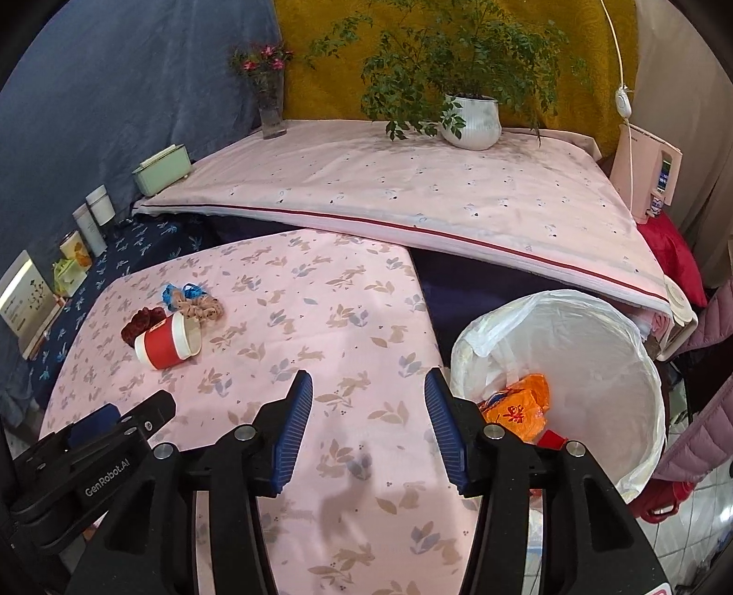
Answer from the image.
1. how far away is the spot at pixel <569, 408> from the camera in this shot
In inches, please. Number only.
12.8
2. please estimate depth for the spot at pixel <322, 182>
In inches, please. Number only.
19.8
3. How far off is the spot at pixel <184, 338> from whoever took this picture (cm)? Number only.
27.8
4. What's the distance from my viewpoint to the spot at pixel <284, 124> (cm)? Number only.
97.8
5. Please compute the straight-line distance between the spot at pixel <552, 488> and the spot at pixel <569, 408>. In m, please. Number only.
0.378
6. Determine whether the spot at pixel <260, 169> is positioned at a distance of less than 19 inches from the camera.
no
